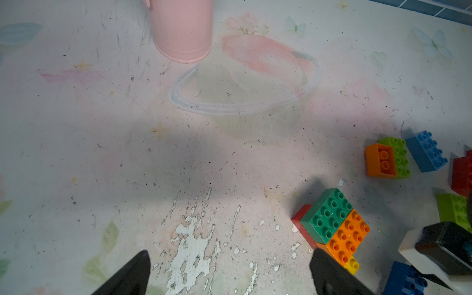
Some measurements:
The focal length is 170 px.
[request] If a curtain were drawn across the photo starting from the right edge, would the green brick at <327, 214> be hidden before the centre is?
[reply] yes
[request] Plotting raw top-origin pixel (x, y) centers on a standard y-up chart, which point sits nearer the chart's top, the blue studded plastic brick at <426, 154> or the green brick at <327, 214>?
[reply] the green brick
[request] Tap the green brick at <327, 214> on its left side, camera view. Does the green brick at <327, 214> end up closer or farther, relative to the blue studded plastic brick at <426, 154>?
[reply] closer
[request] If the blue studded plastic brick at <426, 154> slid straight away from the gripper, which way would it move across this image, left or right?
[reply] right
